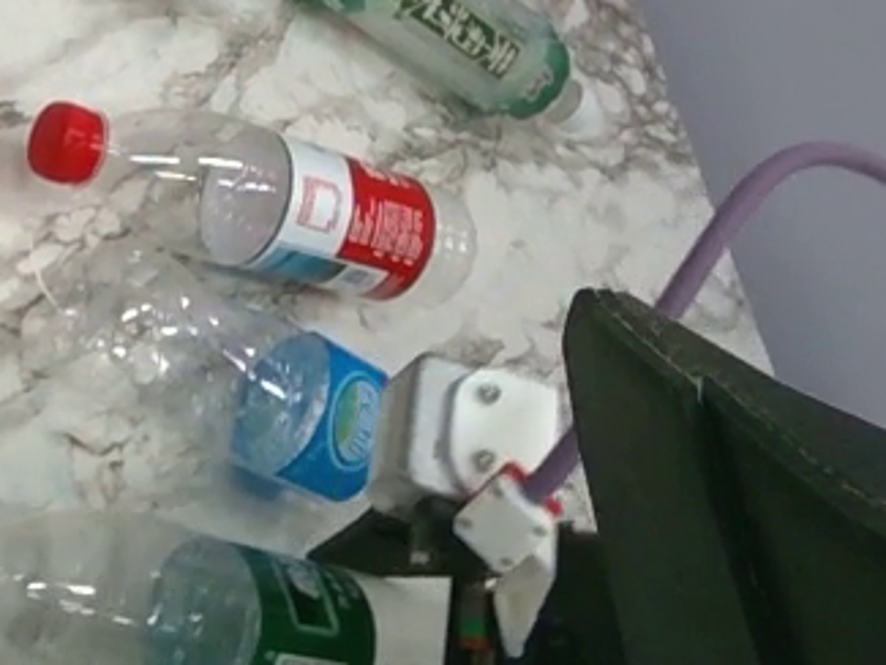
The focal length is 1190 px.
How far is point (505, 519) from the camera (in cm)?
30.6
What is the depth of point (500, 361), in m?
0.662
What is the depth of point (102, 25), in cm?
54.5
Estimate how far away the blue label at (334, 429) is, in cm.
49.6
